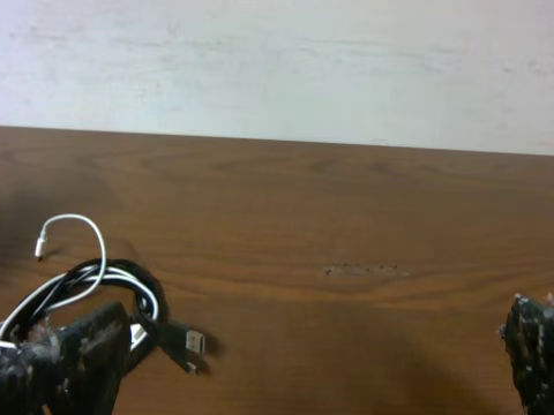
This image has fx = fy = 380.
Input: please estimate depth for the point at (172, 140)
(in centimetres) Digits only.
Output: 60.6
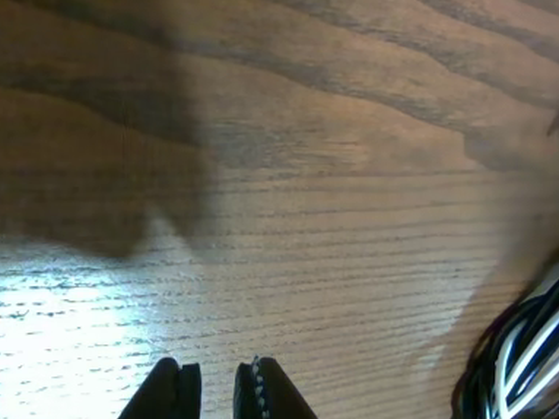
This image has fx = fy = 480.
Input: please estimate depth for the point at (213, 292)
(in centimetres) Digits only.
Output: 12.3
